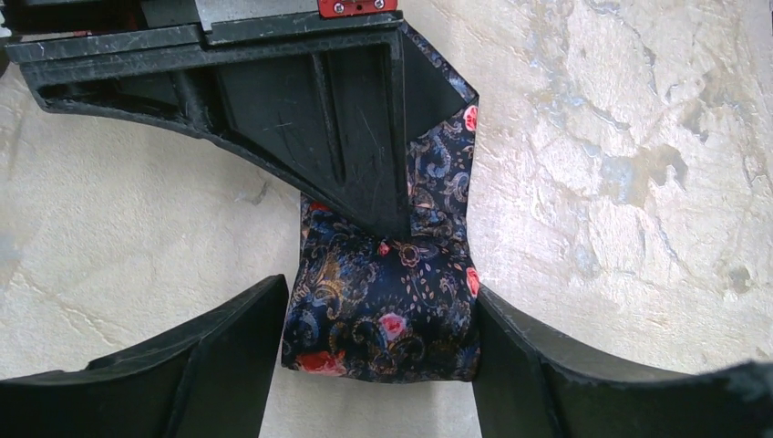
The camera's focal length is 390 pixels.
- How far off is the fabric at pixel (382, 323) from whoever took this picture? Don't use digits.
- twelve centimetres
